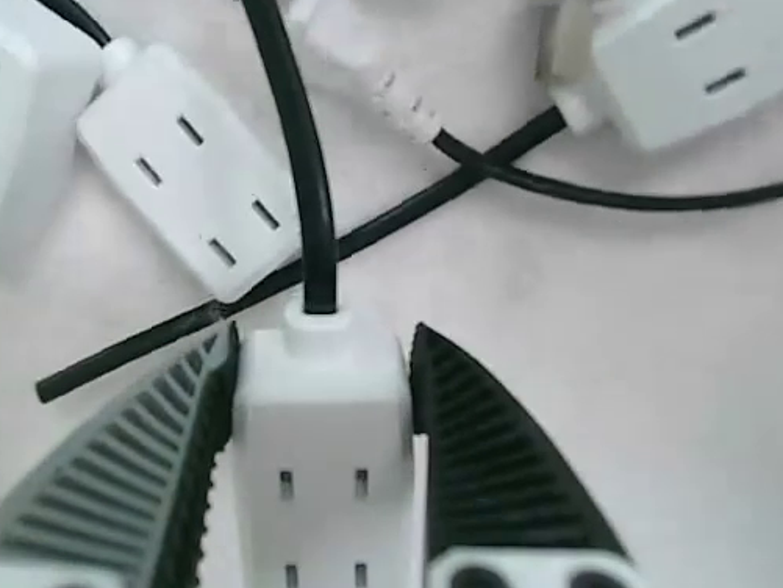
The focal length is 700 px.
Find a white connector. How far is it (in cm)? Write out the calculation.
Position in the image: (321, 415)
Edge pixels: (233, 455), (411, 443)
Size in the image = √((411 − 233)² + (455 − 443)²) = 178 px
Physical size ≈ 2.8 cm
Distance = focal length × physical size ÷ size in the image = 700 × 2.8 ÷ 178 = 11.0 cm
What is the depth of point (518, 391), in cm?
16.4
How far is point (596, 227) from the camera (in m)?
0.153
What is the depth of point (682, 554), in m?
0.169
